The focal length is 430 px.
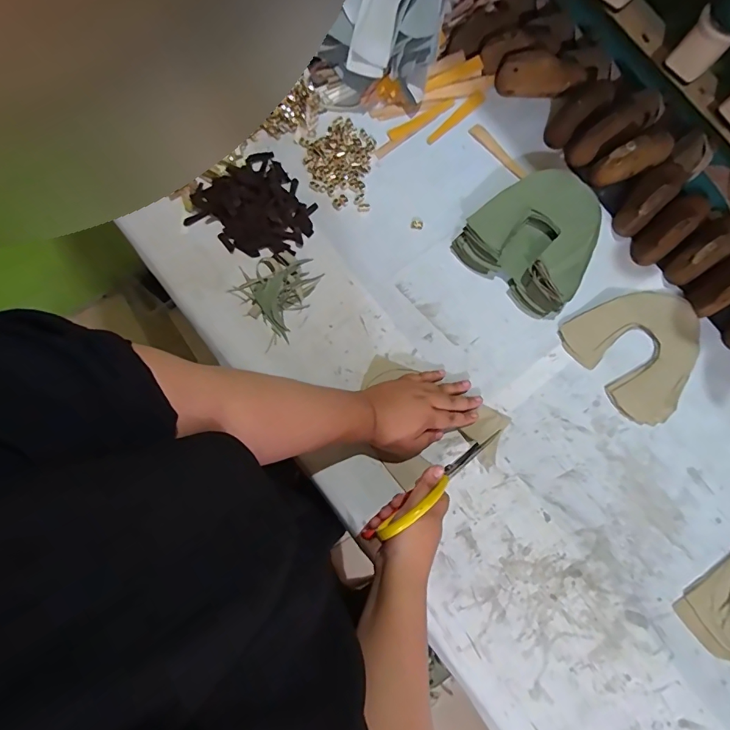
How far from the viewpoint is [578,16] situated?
2.802 feet

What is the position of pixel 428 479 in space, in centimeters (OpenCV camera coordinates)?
(6.8, 12.4, 47.0)

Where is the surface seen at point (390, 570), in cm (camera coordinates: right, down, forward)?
(2.6, 20.5, 43.2)

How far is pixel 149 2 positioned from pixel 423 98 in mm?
402

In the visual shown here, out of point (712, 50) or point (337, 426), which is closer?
point (337, 426)

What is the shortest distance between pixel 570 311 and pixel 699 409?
211 millimetres

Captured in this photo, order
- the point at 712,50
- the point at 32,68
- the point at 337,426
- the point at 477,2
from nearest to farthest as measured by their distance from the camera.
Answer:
the point at 337,426 < the point at 712,50 < the point at 32,68 < the point at 477,2

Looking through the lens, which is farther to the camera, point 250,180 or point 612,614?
point 250,180

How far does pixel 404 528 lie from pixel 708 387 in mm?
467

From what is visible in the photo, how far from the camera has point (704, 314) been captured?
59.0 cm

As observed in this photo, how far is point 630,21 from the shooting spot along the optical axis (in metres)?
0.589

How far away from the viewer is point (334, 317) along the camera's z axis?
0.609 m

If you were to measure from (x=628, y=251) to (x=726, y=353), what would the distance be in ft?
0.631

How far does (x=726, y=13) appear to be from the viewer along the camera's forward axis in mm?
490

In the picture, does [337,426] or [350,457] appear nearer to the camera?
[337,426]

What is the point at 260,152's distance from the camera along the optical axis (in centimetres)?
66.1

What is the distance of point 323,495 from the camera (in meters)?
0.567

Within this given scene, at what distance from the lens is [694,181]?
0.797 m

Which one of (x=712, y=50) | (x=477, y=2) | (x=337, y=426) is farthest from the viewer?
(x=477, y=2)

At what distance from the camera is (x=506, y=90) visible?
0.666 m

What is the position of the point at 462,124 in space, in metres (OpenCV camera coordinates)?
(0.151, -0.372, 0.670)

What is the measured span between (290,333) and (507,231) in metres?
0.332

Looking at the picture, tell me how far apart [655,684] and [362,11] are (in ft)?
3.097
